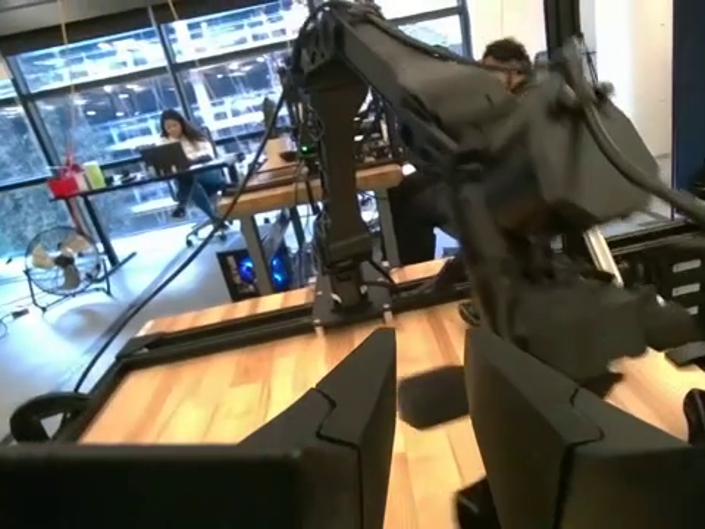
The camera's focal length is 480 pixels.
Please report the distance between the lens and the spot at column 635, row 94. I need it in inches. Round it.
approximately 139in

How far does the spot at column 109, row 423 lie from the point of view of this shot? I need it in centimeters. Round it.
approximately 63cm

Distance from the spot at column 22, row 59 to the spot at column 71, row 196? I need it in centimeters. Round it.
approximately 129cm

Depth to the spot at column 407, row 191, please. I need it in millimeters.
approximately 2159mm

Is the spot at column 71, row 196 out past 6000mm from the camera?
nope

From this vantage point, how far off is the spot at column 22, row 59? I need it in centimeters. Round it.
approximately 424cm

